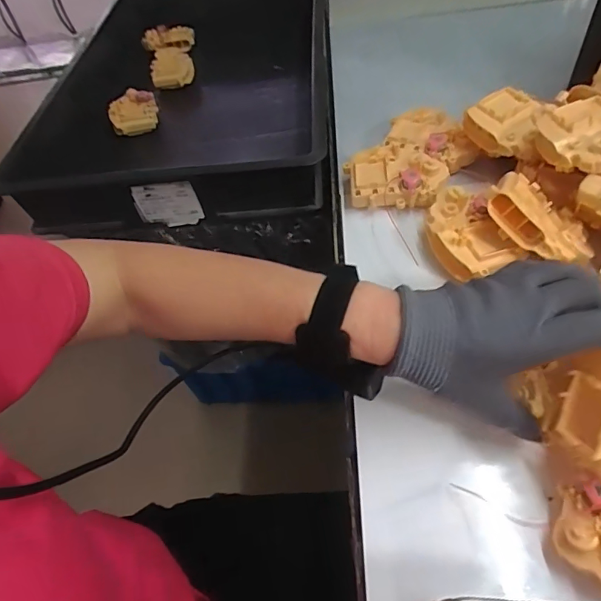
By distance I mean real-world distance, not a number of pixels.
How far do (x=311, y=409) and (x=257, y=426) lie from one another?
132mm

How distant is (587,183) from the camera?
0.369 metres

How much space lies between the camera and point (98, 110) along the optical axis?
758mm

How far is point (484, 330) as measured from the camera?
27.6 centimetres

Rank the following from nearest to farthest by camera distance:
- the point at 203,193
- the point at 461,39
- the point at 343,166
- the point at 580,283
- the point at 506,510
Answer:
the point at 580,283 < the point at 506,510 < the point at 343,166 < the point at 203,193 < the point at 461,39

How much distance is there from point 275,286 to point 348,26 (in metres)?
0.572

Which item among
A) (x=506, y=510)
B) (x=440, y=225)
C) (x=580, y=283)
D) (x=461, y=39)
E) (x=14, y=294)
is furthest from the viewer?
(x=461, y=39)

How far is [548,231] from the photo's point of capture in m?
0.383

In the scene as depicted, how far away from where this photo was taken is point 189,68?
2.565 feet

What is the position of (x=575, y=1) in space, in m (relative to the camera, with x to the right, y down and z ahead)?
(0.398, -0.432, 0.674)

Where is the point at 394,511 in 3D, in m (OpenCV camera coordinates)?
(0.063, 0.141, 0.311)

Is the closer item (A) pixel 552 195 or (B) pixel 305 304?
(B) pixel 305 304

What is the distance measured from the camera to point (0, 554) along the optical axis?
0.187m

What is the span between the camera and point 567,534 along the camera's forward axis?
27.1cm

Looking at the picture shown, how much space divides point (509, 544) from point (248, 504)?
0.997 ft

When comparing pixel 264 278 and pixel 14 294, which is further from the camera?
pixel 264 278

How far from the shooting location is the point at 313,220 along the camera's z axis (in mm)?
581

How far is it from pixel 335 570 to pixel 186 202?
1.431 ft

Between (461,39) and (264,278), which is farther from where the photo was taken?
(461,39)

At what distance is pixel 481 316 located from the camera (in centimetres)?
28.3

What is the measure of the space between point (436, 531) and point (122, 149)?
27.63 inches

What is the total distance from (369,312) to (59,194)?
43.5 centimetres

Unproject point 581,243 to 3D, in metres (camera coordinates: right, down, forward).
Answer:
(0.235, -0.047, 0.390)
